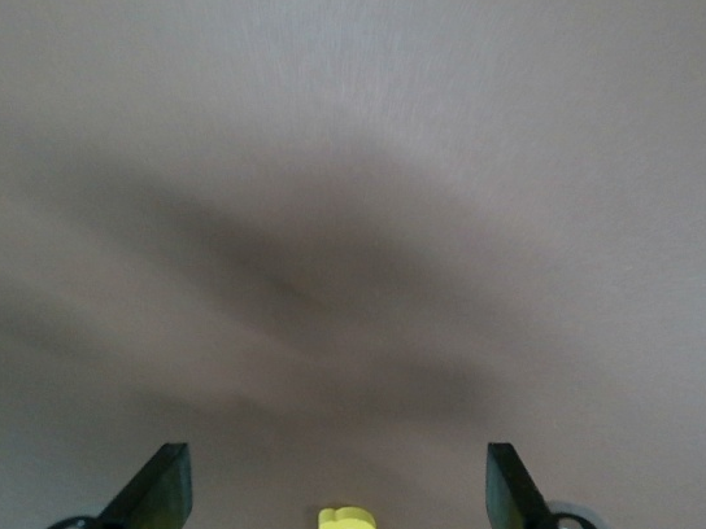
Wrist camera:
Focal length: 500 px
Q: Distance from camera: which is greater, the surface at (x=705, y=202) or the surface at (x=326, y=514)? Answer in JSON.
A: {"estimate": "surface at (x=326, y=514)"}
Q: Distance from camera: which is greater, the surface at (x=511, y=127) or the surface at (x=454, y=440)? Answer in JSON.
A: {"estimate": "surface at (x=454, y=440)"}
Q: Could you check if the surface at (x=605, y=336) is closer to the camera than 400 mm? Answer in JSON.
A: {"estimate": true}
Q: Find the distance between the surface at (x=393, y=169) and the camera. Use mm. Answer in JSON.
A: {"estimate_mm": 181}
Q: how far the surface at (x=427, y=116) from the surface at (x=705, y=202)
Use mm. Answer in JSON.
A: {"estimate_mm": 114}
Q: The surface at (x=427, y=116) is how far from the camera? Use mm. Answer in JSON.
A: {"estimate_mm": 176}
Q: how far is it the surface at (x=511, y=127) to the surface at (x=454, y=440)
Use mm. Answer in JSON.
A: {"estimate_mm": 130}
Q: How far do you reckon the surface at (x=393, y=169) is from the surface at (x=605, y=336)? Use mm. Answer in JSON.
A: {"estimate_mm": 111}
